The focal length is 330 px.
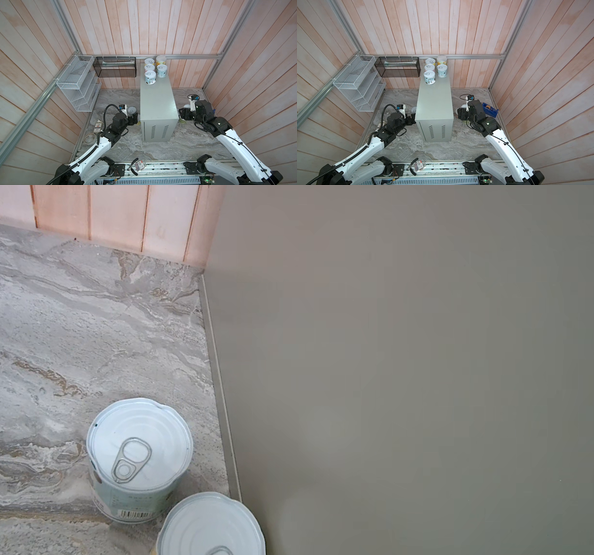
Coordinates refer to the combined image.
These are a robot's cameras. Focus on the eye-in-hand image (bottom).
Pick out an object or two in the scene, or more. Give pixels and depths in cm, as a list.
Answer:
- pale green tin (139, 453): 21.5 cm
- counter (175, 354): 36.6 cm
- yellow tin (210, 553): 19.8 cm
- barcode (136, 514): 22.5 cm

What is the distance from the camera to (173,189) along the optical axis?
1.468ft

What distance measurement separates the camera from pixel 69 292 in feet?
1.147

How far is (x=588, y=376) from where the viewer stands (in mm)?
100

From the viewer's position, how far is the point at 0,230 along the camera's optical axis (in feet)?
1.175

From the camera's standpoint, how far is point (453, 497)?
125 millimetres

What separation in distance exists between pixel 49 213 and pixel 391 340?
48.6cm

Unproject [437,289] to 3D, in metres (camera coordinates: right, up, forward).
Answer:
(0.052, 0.028, 0.141)

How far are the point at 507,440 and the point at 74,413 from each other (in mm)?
310

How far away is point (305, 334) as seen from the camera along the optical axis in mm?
221

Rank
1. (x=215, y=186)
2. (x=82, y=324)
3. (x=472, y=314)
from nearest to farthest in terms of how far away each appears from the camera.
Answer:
1. (x=472, y=314)
2. (x=82, y=324)
3. (x=215, y=186)

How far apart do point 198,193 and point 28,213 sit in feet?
0.741

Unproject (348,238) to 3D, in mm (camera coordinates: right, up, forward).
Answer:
(25, 64, 191)

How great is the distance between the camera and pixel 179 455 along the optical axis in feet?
0.754

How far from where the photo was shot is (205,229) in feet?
1.628

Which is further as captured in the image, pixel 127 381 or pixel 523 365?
pixel 127 381

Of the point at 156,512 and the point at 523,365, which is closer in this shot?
the point at 523,365

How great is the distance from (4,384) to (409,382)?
32.4 centimetres
